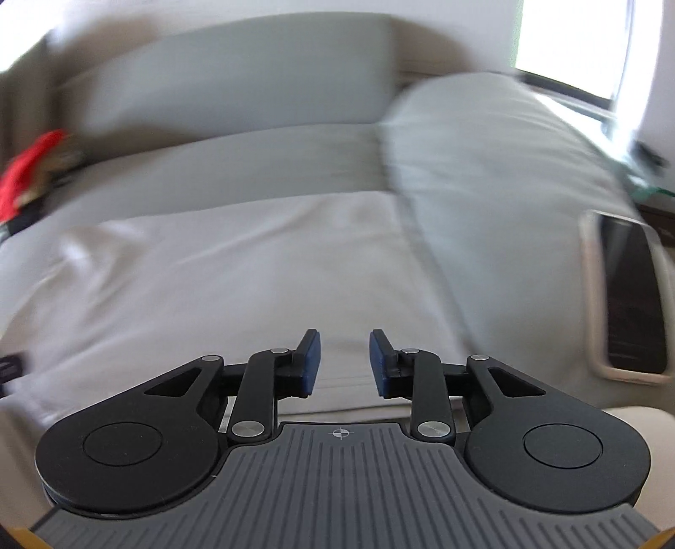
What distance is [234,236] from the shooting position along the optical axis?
29.7cm

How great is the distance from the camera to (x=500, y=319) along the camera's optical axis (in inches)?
8.20

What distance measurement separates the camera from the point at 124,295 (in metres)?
0.232

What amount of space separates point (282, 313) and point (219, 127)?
19.52 inches

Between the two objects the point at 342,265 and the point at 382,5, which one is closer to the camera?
the point at 342,265

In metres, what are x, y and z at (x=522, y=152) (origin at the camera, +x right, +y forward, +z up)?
(0.201, 0.296, 0.135)

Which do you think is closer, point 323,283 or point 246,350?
point 246,350

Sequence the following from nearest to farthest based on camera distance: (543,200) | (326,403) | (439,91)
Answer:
(326,403) → (543,200) → (439,91)

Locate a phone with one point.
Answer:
(629, 296)

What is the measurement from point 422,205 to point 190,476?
31.9 centimetres

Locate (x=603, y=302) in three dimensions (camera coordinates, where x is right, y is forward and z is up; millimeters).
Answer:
(196, 177, -22)

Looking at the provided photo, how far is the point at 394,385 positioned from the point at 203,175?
1.384 ft

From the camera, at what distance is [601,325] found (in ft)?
0.558

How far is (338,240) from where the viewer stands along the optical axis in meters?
0.297

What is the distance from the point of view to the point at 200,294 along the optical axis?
0.241 meters

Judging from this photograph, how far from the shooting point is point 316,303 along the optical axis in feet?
0.794

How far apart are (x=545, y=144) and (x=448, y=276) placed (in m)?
0.222

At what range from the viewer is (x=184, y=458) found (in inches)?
1.83
